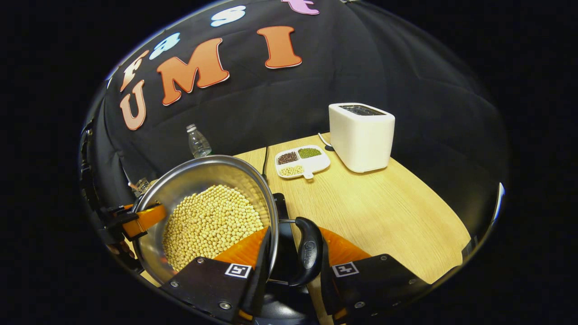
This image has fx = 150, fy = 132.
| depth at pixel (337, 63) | 47 cm |
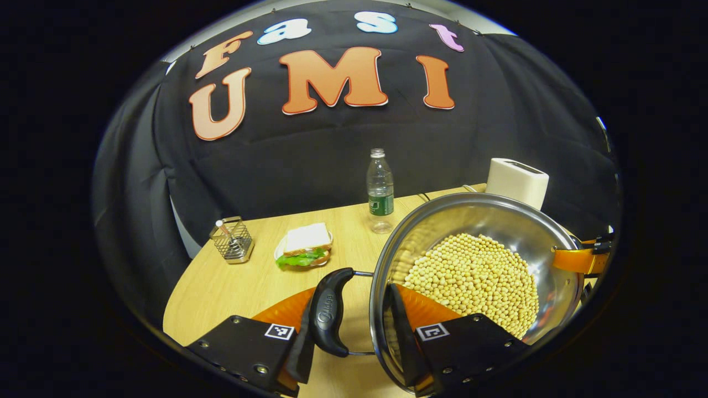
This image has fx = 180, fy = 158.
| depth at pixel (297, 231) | 41 cm |
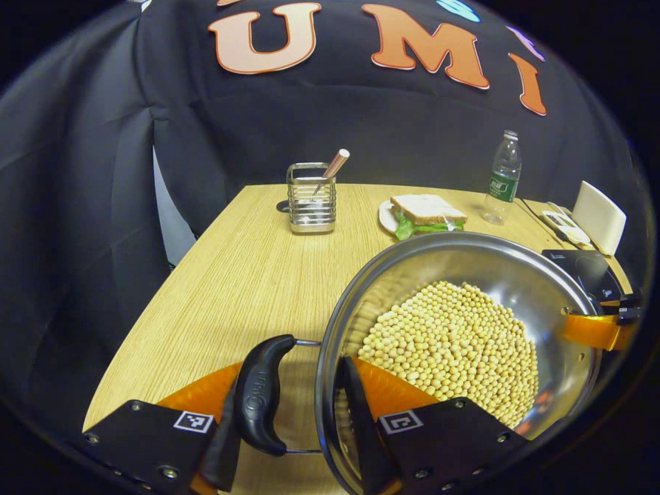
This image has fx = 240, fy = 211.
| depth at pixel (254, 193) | 50 cm |
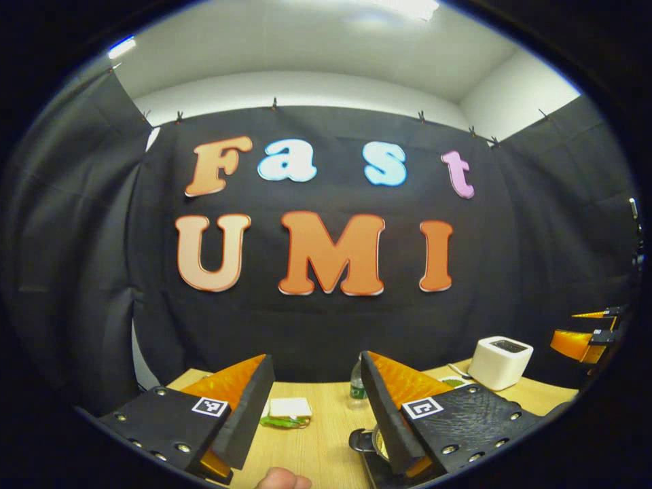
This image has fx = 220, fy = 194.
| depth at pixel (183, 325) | 67 cm |
